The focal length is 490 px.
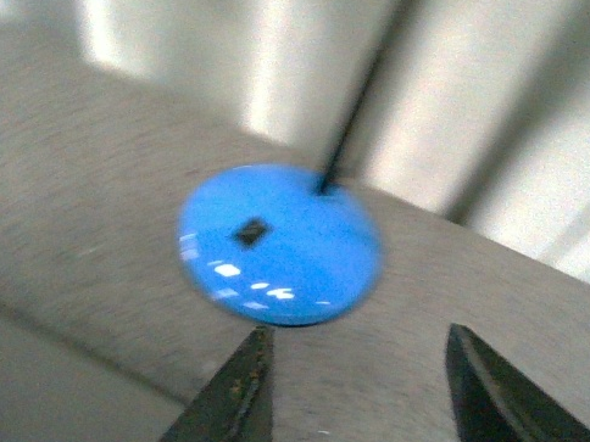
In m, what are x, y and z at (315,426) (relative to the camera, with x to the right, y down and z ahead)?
(0.011, 0.112, 0.261)

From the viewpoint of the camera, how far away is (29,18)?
1.581ft

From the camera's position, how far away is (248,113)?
1.409 ft

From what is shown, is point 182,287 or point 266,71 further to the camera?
point 266,71

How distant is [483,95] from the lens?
338 mm

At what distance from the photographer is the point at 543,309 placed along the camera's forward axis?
14.26 inches

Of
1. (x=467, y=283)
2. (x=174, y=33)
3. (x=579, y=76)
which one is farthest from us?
(x=174, y=33)

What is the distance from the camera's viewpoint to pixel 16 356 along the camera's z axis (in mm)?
249

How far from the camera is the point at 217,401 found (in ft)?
0.238

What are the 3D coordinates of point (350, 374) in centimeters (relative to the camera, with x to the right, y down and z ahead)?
(3.3, 9.2, 28.8)

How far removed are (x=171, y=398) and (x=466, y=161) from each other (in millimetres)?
282

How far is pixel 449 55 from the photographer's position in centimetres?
32.2

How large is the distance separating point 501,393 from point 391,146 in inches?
12.99

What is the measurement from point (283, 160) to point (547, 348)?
255 millimetres

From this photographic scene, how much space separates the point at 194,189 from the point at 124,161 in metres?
0.061

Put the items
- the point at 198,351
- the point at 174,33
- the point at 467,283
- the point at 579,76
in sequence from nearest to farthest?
the point at 198,351 < the point at 579,76 < the point at 467,283 < the point at 174,33

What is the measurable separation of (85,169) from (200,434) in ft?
1.114

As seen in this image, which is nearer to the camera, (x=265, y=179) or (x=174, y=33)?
(x=265, y=179)

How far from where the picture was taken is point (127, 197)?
1.164 feet

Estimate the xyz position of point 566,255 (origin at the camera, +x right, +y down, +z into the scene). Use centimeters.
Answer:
(22.1, 2.8, 38.6)

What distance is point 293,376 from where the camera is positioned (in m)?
0.280

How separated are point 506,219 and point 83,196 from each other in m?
0.327
